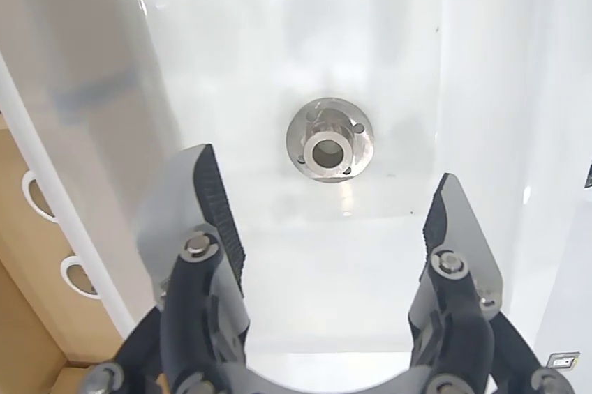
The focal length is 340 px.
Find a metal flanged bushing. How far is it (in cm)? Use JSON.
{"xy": [329, 136], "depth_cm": 19.3}
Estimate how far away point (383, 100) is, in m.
0.20
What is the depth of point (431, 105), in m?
0.20
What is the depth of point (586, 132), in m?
0.20
